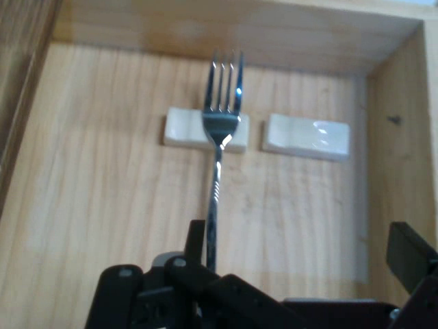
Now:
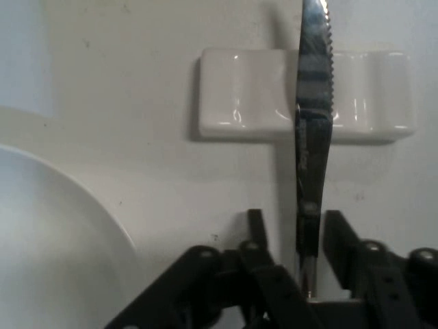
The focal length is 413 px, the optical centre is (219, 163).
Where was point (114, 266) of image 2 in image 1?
out of view
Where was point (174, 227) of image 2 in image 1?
out of view
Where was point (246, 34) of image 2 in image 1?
out of view
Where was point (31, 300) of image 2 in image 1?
out of view
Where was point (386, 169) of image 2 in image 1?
out of view
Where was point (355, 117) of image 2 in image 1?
out of view
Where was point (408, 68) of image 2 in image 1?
out of view
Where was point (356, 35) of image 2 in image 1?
out of view
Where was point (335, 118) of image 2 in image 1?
out of view
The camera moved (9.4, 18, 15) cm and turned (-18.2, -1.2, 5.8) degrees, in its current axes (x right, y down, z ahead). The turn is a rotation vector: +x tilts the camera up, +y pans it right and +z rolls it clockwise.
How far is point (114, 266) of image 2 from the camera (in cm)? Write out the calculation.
In image 1: out of view, so can't triangulate
Depth by eye ≈ 18.9 cm
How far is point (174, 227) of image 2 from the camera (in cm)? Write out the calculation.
In image 1: out of view, so can't triangulate
Depth by eye ≈ 20.3 cm
